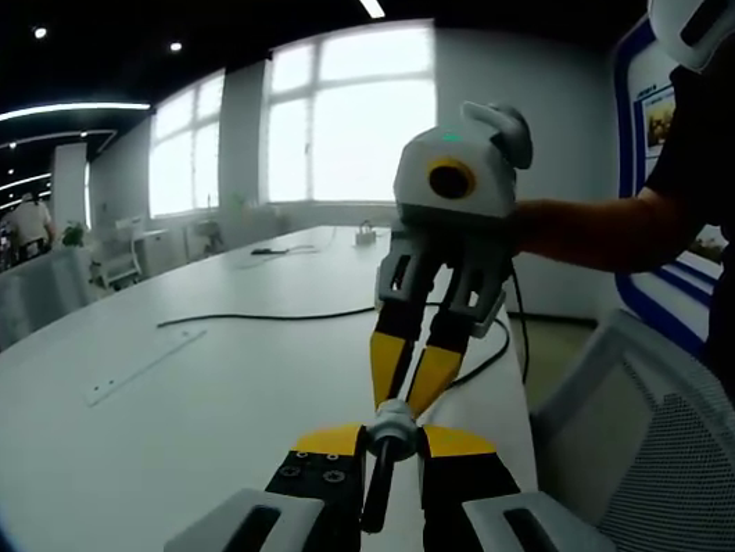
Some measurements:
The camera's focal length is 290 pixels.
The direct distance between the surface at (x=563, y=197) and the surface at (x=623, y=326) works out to 2.223 m.
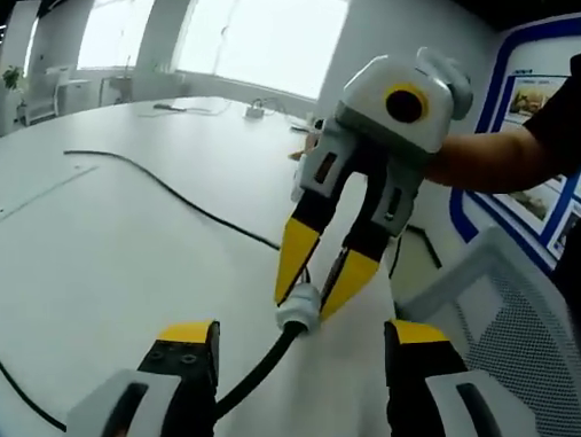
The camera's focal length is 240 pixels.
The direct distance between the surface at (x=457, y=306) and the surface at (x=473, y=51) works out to 2.653 m.
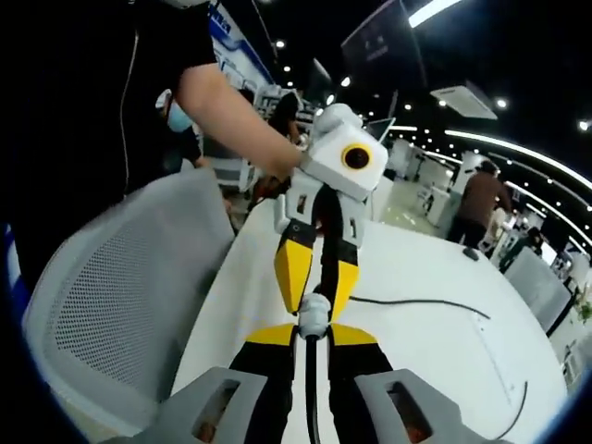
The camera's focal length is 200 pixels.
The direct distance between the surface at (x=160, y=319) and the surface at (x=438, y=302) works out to 0.538 m.
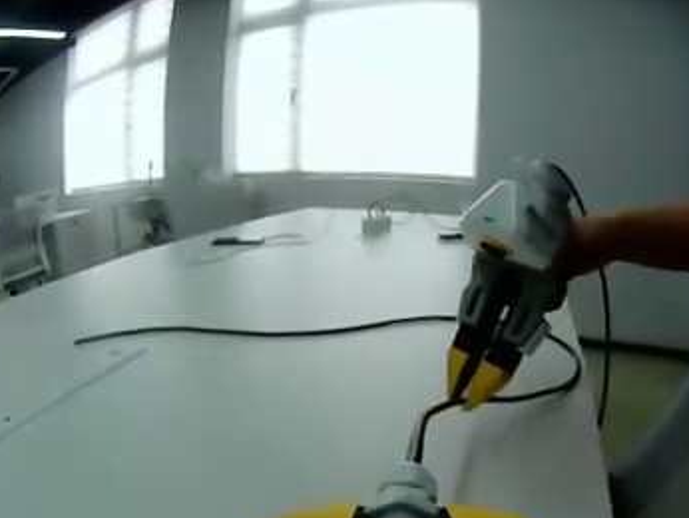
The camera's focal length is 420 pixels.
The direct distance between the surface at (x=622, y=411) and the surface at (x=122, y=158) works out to 4.264 m.
